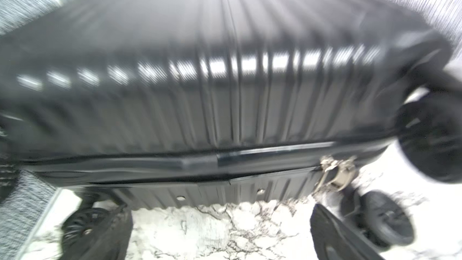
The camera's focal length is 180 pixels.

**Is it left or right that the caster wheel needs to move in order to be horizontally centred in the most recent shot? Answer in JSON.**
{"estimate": "right"}

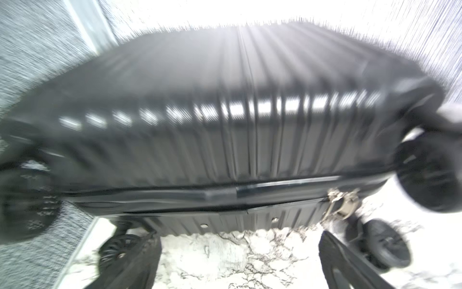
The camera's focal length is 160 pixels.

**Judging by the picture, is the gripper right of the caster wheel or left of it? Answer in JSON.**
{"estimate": "right"}

